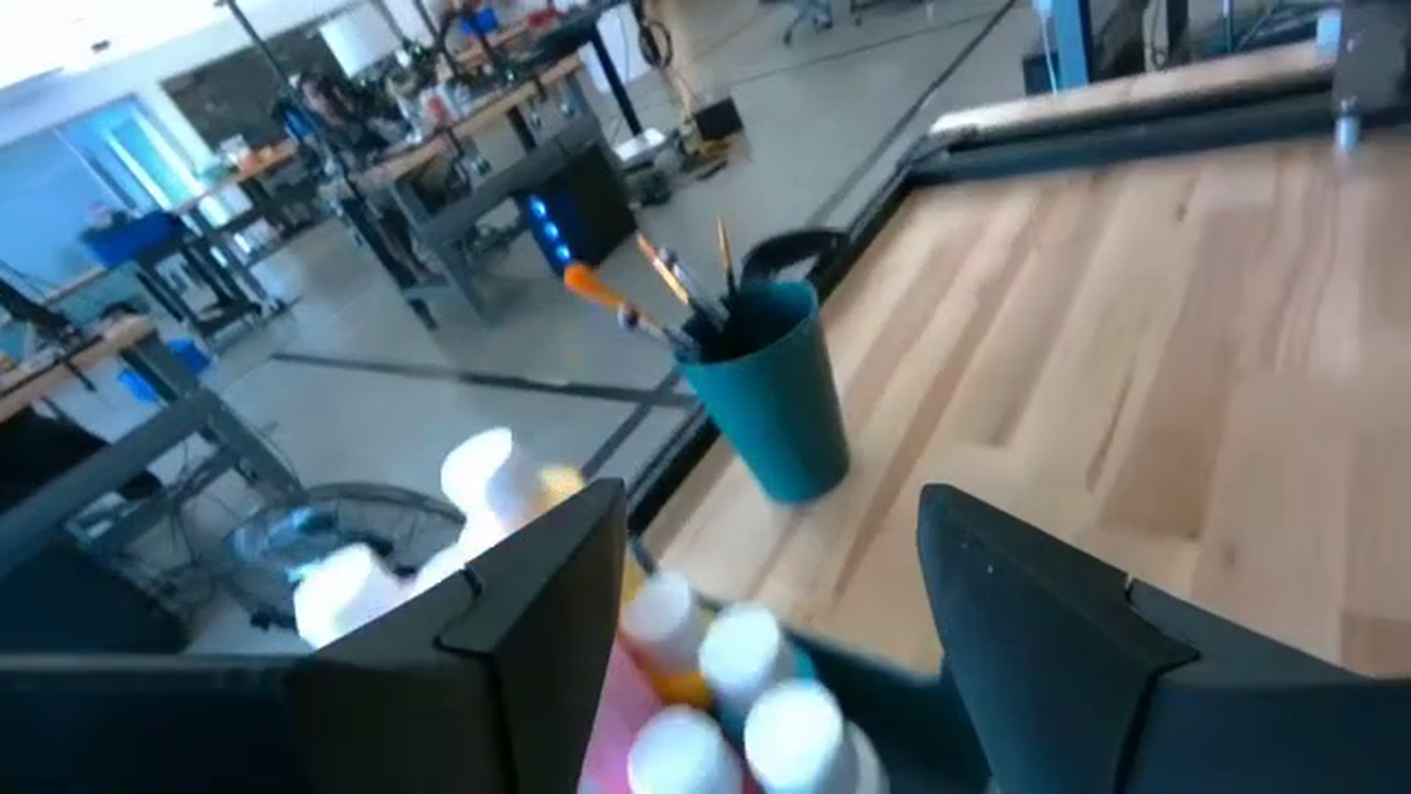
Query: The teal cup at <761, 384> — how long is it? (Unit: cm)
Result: 12.0 cm.
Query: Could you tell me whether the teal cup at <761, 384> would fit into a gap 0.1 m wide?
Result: Yes.
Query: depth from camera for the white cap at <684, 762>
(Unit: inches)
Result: 7.5 in.
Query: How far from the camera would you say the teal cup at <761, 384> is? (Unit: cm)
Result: 34.6 cm.
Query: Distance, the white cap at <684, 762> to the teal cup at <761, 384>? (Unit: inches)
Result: 7.5 in.
